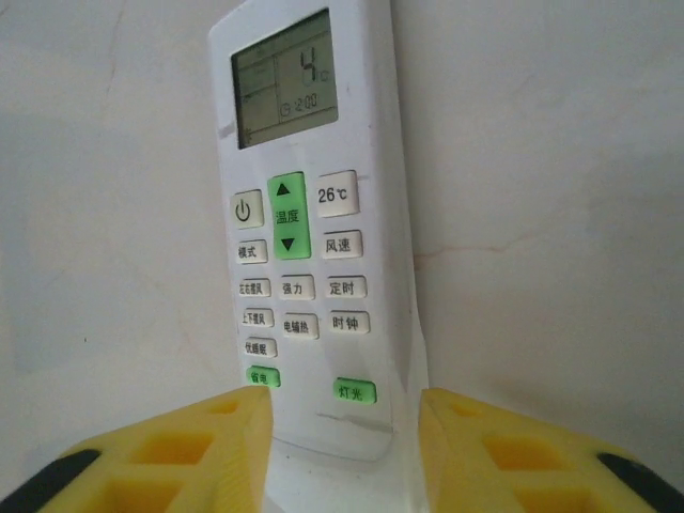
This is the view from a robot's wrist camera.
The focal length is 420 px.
Question: Say how far the point at (106, 195) is from the point at (283, 319).
a. 26.1 cm
b. 13.3 cm
Answer: b

Question: Which of the point at (283, 319) and the point at (165, 100) is at the front, depth-wise?
a. the point at (283, 319)
b. the point at (165, 100)
Answer: a

Question: At what distance from the camera does the point at (409, 223) appear?
a. 6.6 cm
b. 10.6 cm
Answer: b

Question: By what amount is the point at (106, 195) deeper than the point at (308, 20)?
a. 5.0 cm
b. 9.5 cm
Answer: b

Question: Quick sanity check: the point at (453, 433) more than 10 cm out from the camera?
a. Yes
b. No
Answer: b

Question: Estimate the camera's range to the point at (302, 156).
a. 17.2 cm
b. 28.5 cm
c. 6.3 cm
d. 10.4 cm
Answer: d

Question: How far is the point at (302, 156) from the point at (165, 100)?
a. 13.4 cm
b. 8.9 cm
Answer: b

